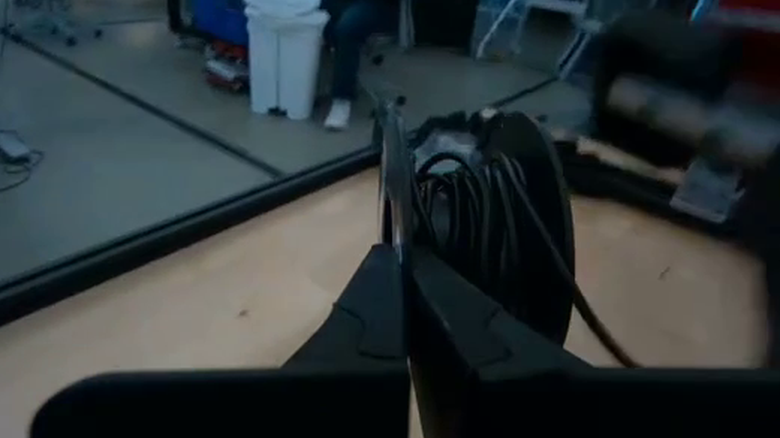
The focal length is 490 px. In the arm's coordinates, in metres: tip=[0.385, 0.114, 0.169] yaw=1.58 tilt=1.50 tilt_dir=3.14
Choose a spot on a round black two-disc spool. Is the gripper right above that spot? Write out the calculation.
Round black two-disc spool: at (520, 139)
Going straight down, the gripper lands at: (407, 270)
Gap right in the picture ≈ 0.036 m
Gap up in the picture ≈ 0.052 m
Picture right, in the arm's axes = (cos(yaw), sin(yaw)) = (cos(1.58), sin(1.58)) = (-0.009, 1.000)
Picture up, in the arm's axes = (-sin(yaw), cos(yaw)) = (-1.000, -0.009)
Move = gap right * picture right + gap up * picture up = 0.036 * (-0.009, 1.000) + 0.052 * (-1.000, -0.009) = (-0.052, 0.036) m
Target = tip + move = (0.385, 0.114) + (-0.052, 0.036) = (0.333, 0.150) m
Length of the move = sqrt((-0.052)^2 + 0.036^2) = 0.063 m
Lined up (within 0.02 m)? 0.063 >= 0.02, so no
